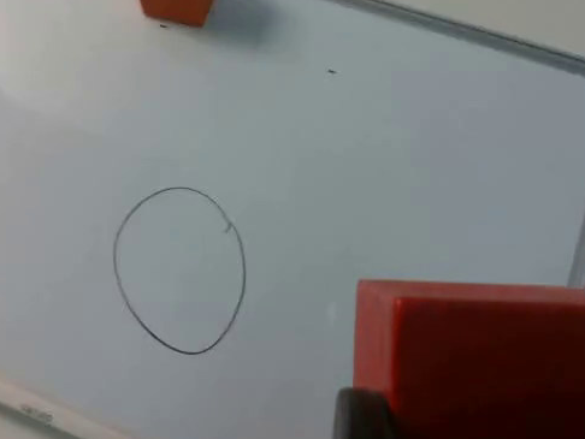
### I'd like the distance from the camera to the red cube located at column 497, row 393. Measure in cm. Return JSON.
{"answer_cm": 10.8}

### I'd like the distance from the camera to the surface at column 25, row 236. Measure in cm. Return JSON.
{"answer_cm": 50.2}

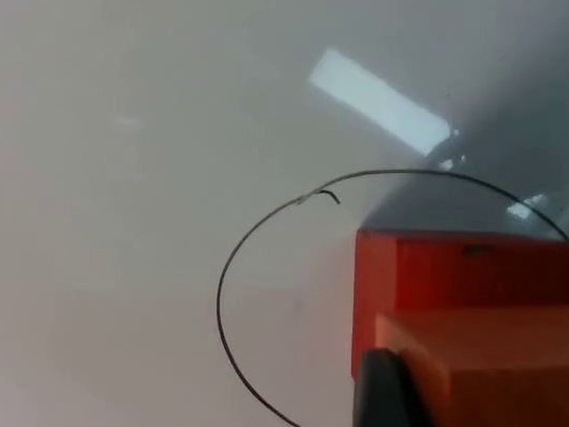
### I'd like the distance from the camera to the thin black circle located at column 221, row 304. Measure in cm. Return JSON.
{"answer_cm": 20.7}

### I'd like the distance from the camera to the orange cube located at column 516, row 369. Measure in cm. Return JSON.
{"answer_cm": 9.4}

